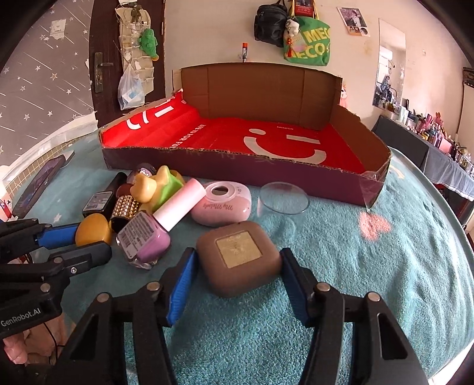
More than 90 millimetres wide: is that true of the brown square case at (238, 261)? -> No
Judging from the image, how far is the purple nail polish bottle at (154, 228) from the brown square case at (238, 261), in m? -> Approximately 0.06 metres
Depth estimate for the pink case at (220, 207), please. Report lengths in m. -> Approximately 0.14 metres
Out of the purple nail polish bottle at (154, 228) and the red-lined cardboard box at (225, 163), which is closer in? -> The purple nail polish bottle
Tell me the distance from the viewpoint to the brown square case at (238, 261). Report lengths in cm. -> Approximately 10 centimetres
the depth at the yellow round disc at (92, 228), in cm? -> Approximately 11 centimetres
